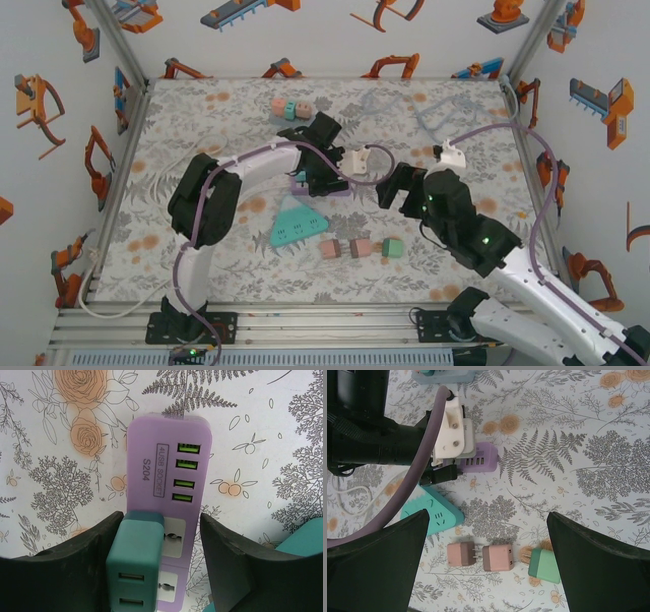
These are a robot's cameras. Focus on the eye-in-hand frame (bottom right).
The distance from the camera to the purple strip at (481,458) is 357 mm.
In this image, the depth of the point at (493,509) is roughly 363 mm.
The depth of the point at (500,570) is 313 mm.
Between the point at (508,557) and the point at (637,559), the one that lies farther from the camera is the point at (508,557).
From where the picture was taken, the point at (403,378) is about 546 mm away.
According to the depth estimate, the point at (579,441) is 318 mm from the camera.
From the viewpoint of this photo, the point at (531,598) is 309 mm away.
